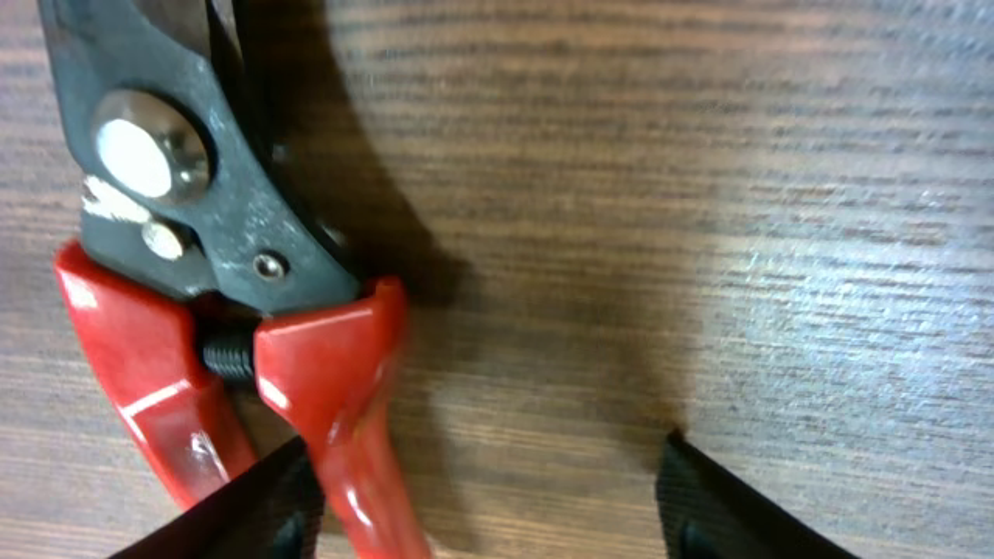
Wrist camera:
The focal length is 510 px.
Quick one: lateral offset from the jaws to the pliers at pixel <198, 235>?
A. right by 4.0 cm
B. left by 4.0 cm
B
